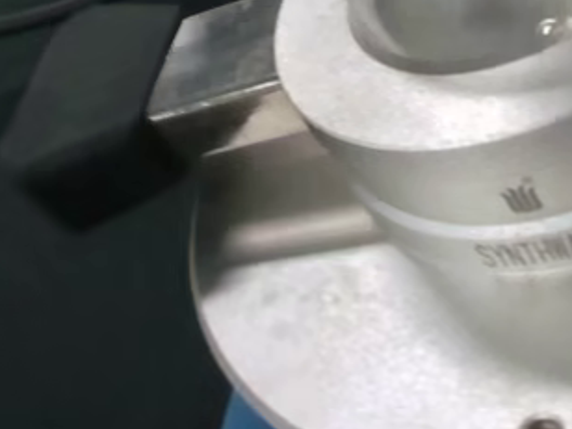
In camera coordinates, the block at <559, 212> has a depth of 15cm.
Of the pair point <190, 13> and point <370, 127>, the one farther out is point <190, 13>.
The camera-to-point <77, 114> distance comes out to 20cm.
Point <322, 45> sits 17cm from the camera.
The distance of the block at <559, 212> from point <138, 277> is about 22cm.
